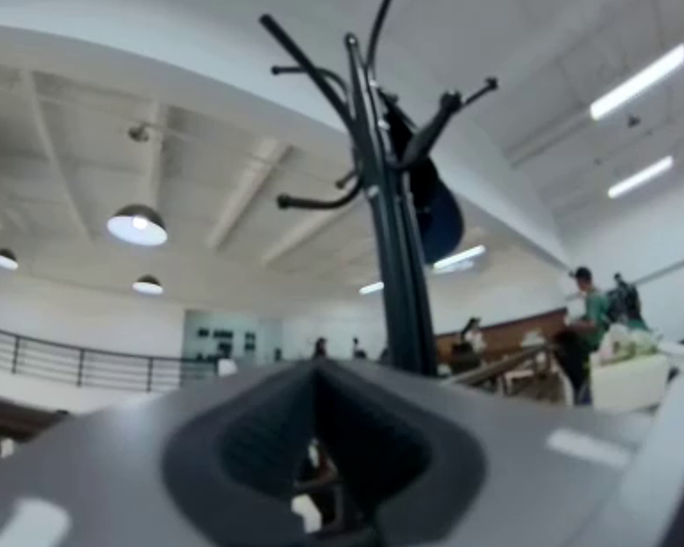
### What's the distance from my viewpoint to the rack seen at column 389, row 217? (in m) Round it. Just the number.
0.27

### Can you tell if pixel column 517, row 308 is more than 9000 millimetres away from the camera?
no

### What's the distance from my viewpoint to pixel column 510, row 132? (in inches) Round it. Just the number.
120

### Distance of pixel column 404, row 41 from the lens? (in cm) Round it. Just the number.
197

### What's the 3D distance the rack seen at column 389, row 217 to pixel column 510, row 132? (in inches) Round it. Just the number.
158

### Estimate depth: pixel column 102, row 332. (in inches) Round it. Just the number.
154

